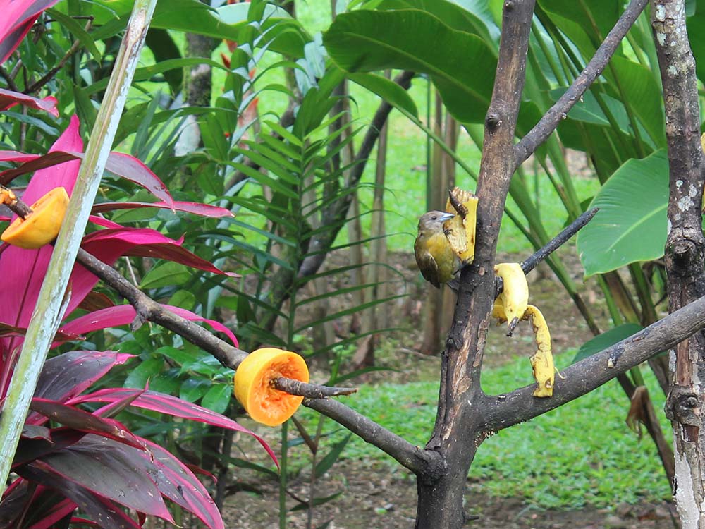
Prompt: For my depth test, please say which of the orange fruit slice at pixel 264,386 and the pink cordyline leaf at pixel 170,409 is the farther object. Reply in plain English.
Response: Probably the pink cordyline leaf.

Prompt: Which one's nearer, the green leaf at pixel 418,54 or the dark red leaf at pixel 106,473? Reply in plain English.
Response: The dark red leaf is closer.

Prompt: Estimate the camera's range to the banana piece at pixel 541,353. Roughly is fine. Reply in plain English.
Response: About 5 feet.

